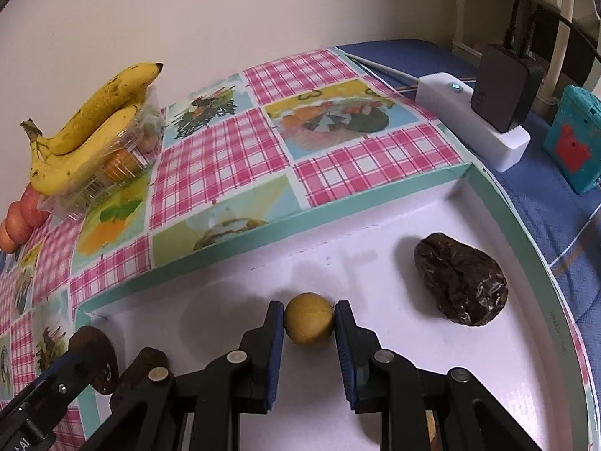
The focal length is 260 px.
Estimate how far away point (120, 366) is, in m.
0.13
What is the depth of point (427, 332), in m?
0.11
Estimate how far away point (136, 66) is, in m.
0.17
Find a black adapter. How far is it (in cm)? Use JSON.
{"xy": [500, 89], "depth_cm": 11.8}
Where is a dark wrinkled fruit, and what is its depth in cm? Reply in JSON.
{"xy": [462, 284], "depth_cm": 9.6}
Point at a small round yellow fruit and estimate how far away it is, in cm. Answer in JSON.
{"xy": [310, 318], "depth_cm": 10.5}
